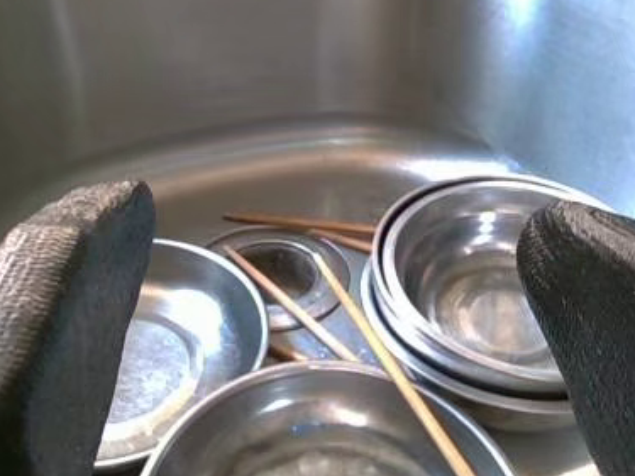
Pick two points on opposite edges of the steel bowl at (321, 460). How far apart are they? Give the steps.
Actual span ≈ 12.5 cm
Edge pixels: (151, 460), (442, 460)
Apparent span = 442 − 151 = 291 px
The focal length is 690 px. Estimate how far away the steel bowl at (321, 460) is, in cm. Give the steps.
Distance = focal length × actual span / apparent span = 690 × 12.5 / 291 = 29.6 cm
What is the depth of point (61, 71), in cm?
46.3
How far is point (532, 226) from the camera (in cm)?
10.2
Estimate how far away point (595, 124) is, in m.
0.439
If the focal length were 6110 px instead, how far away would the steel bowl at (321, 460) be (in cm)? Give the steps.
Distance = focal length × actual span / apparent span = 6110 × 12.5 / 291 = 262.5 cm
